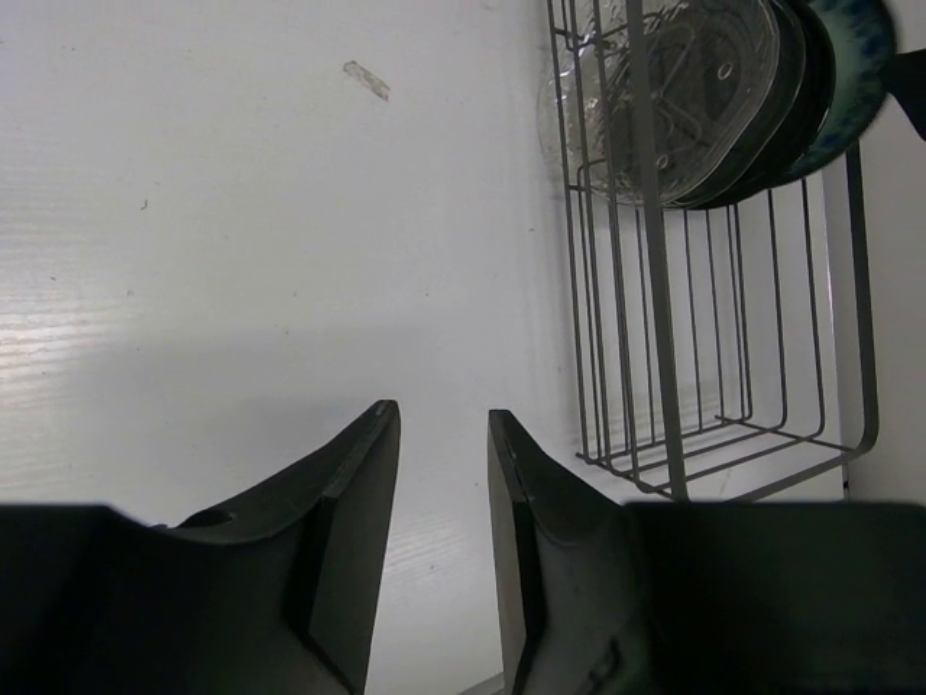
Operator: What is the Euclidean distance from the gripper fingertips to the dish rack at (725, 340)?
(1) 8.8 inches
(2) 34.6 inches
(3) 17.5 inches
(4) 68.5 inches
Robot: (3)
